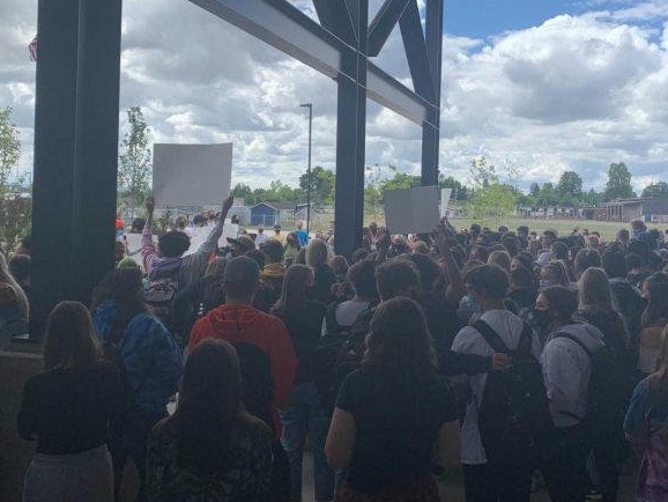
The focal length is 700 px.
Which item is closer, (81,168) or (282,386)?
(282,386)

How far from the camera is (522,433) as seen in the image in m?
3.80

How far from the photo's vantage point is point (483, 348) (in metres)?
3.93

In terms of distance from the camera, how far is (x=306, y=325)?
16.8 feet

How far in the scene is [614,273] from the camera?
7211mm

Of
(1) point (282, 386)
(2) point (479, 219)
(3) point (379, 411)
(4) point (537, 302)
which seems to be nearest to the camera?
(3) point (379, 411)

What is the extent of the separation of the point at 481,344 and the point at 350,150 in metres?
7.48

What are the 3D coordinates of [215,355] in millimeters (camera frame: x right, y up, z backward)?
(-453, -402, -2792)

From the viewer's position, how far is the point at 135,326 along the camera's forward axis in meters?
4.33

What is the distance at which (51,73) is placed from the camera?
4855 millimetres

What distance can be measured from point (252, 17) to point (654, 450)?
6.21 m

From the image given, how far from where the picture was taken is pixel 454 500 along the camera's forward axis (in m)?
5.83

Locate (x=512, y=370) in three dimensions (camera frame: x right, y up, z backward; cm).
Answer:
(99, -66, -383)

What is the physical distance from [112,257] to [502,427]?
3.01m

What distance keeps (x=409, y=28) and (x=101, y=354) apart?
1332cm

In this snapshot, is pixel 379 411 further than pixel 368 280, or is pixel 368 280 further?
pixel 368 280

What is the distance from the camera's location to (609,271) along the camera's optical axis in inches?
283

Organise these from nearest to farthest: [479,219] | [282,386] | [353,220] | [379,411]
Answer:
[379,411]
[282,386]
[353,220]
[479,219]

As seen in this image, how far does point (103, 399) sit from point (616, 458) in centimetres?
424

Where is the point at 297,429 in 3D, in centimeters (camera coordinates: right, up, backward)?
(-26, -134, -541)

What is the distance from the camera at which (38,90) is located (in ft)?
15.9

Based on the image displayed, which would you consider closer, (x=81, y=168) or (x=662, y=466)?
(x=662, y=466)

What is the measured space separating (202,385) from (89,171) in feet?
8.98
